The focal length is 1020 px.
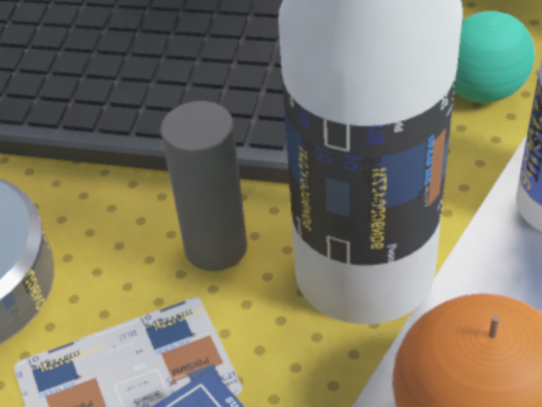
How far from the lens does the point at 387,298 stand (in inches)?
16.53

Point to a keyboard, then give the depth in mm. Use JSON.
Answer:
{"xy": [68, 68], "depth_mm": 530}

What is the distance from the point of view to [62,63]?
533 mm

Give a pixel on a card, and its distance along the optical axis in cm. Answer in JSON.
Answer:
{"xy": [118, 376], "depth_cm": 42.0}

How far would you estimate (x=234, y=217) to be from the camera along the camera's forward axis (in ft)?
1.431

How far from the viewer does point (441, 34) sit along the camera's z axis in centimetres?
33.3

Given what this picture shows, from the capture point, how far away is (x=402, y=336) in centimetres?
42.7

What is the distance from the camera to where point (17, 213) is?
439mm

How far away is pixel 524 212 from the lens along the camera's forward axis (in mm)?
463

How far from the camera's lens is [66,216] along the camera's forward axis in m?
0.484
